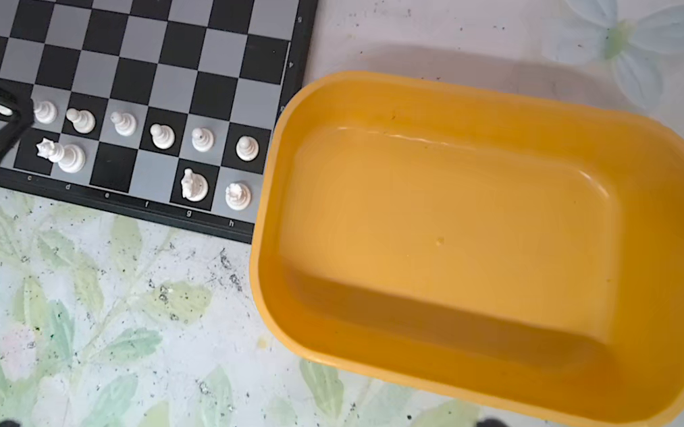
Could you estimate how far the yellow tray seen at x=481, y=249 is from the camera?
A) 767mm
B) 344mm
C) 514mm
B
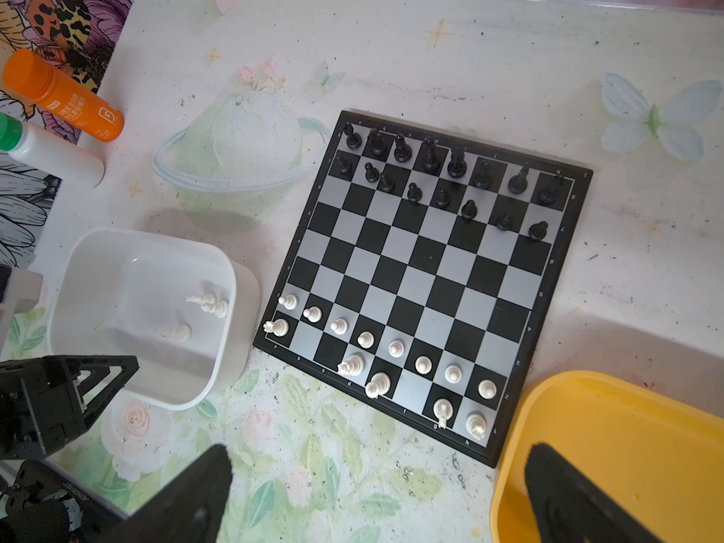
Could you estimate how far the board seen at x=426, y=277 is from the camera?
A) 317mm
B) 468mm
A
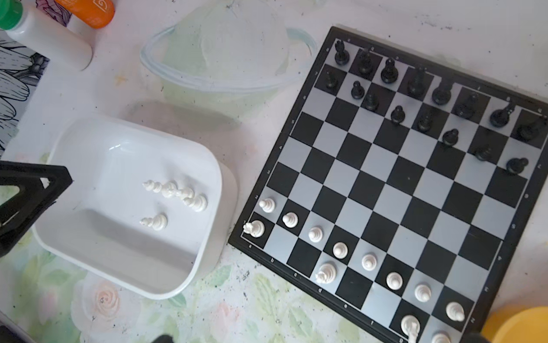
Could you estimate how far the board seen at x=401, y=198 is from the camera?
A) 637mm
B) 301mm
B
